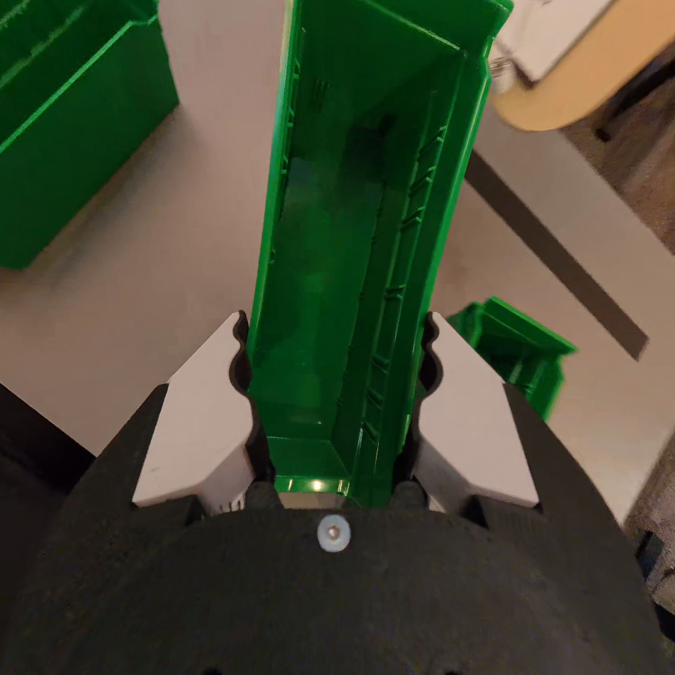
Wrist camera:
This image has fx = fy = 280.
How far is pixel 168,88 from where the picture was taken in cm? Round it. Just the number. 32
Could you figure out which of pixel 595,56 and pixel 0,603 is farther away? pixel 0,603
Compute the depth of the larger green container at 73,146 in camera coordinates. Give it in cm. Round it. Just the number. 26
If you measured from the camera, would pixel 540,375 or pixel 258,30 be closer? pixel 540,375
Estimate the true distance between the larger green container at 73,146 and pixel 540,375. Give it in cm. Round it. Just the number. 50
